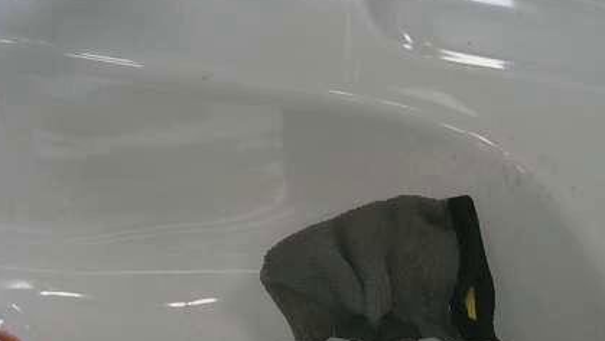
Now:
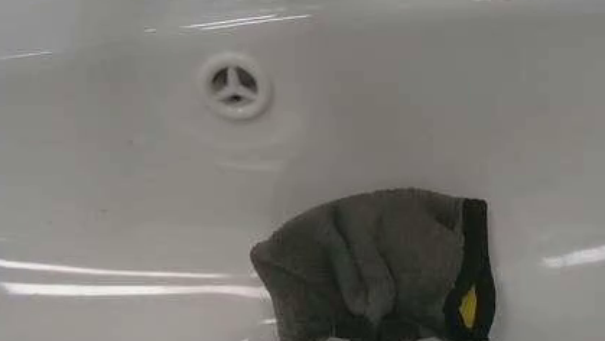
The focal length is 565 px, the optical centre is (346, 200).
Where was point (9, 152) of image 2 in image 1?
out of view
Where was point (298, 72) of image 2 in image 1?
[23, 94]
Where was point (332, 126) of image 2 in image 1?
[54, 145]
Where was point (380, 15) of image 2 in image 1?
[105, 64]
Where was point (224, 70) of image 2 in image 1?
out of view
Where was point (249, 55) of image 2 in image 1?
out of view
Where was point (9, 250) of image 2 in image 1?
out of view
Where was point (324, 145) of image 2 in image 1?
[45, 159]
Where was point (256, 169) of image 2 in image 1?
out of view
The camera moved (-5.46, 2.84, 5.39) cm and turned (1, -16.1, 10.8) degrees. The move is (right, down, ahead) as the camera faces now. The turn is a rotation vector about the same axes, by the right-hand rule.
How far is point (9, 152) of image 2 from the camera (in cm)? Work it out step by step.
Match in image 1: out of view, so can't triangulate
Depth by eye: about 25.1 cm
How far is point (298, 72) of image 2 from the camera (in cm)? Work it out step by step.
Match in image 1: (23, 94)
Lens distortion: small
Corrected for the turn = (23, 94) rotated by (-1, 16.1, -10.8) degrees = (197, 157)
Shift in x = 197 - 298 = -101 px
Pixels from centre = 197 - 346 = -149 px
Depth = (focal length * move right - pixels from centre * move ahead) / shift = (565 * (-5.46) - (-149) * 5.39) / (-101) = (-3084.9 - (-803.11)) / (-101) = -2281.79 / (-101) = 22.6 cm
